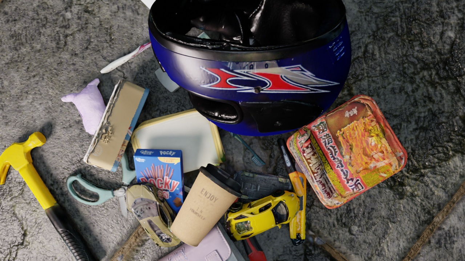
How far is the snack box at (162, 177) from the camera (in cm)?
63.8
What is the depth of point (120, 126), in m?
0.599
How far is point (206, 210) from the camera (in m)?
0.562
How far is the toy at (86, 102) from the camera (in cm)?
67.1
